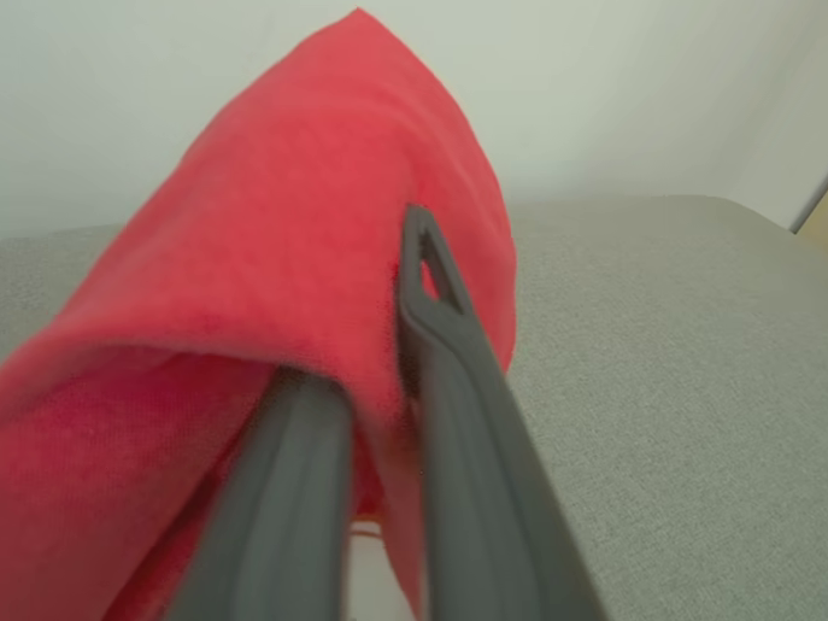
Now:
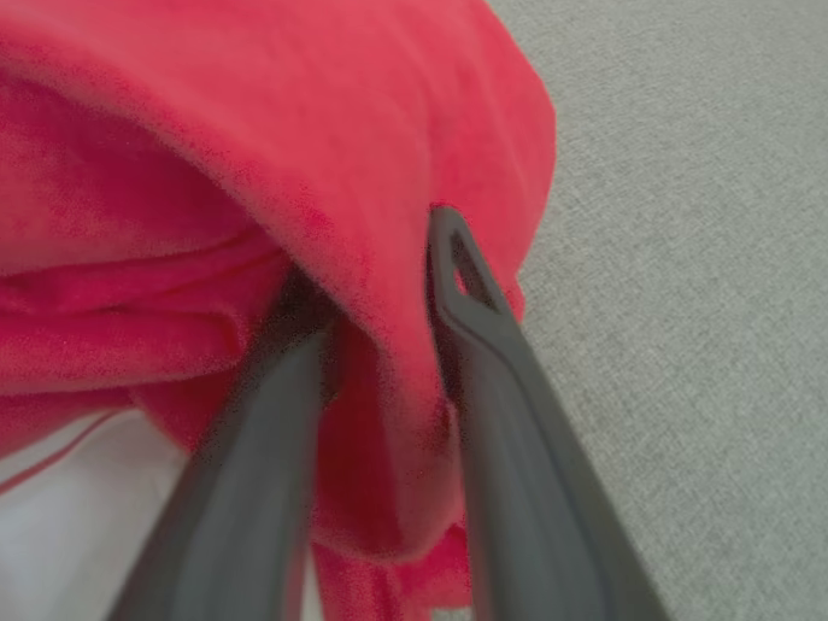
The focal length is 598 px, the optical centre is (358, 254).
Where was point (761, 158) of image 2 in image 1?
[614, 505]
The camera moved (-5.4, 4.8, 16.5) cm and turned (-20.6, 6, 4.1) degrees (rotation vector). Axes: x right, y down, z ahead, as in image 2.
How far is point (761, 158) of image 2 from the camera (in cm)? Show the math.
Match in image 1: (614, 505)
Lens distortion: small
Without the rotation = (614, 505) rotated by (20.6, -6, -4.1) degrees = (535, 258)
Disparity in x = 535 - 761 = -226 px
Pixels from centre = 535 - 358 = 177 px
Depth = (focal length * move right - pixels from centre * move ahead) / disparity = (598 * (-5.4) - 177 * 16.5) / (-226) = (-3229.2 - 2920.5) / (-226) = -6149.7 / (-226) = 27.2 cm
